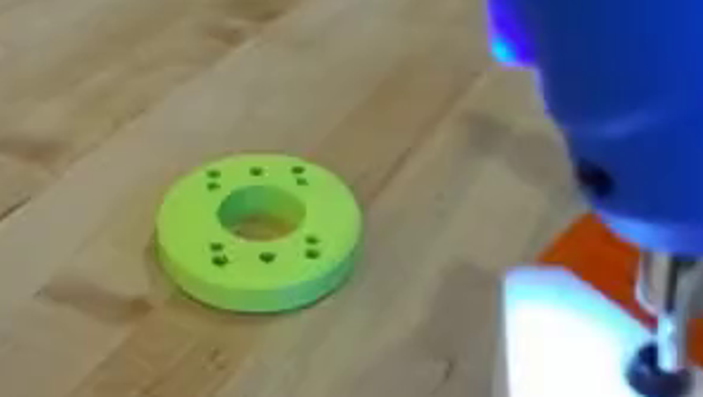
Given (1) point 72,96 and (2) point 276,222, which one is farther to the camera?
(1) point 72,96

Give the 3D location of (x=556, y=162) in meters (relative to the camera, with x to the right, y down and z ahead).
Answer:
(0.113, -0.020, 0.467)

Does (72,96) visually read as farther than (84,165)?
Yes

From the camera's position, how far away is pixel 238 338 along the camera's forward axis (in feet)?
1.189

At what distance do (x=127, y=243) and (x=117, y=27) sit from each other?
0.629 ft

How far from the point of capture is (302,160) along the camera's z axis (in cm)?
42.2

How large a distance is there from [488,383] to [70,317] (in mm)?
171

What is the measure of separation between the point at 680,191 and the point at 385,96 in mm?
392

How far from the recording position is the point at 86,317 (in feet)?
1.206

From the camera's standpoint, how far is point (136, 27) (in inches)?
21.38

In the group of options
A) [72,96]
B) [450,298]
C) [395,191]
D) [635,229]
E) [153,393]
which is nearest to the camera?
[635,229]

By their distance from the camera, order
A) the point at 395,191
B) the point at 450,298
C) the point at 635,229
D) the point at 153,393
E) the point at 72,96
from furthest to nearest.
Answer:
the point at 72,96, the point at 395,191, the point at 450,298, the point at 153,393, the point at 635,229

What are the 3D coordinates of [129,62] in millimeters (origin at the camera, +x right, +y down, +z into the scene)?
(-125, -78, 512)

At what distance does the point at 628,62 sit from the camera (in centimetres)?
11.1

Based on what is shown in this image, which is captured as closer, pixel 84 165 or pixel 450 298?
pixel 450 298

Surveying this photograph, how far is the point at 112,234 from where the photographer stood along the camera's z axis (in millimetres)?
404

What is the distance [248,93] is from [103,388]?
20.7 cm

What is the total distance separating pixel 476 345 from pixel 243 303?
99 millimetres

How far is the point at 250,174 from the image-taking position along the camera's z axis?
41.1 cm

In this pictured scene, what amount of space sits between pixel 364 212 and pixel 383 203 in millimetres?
13

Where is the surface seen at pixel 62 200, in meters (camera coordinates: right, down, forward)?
(-0.132, 0.001, 0.420)

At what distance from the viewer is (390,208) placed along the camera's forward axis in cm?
43.0

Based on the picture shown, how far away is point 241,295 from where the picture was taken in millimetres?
365
